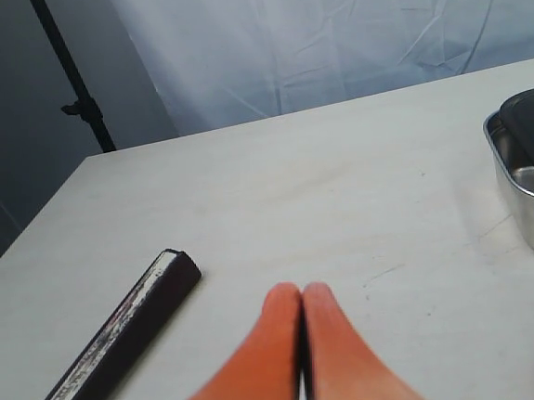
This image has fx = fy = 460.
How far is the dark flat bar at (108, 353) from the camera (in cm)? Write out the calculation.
Physical span ~ 3.9 cm
Edges: (91, 340), (129, 369)
Apparent span = sqrt((129 - 91)**2 + (369 - 340)**2) = 48 px
Distance from the camera = focal length * physical span / apparent span = 460 * 3.9 / 48 = 37.4 cm
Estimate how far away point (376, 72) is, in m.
0.725
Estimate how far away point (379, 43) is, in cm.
69.8
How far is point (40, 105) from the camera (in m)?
0.836
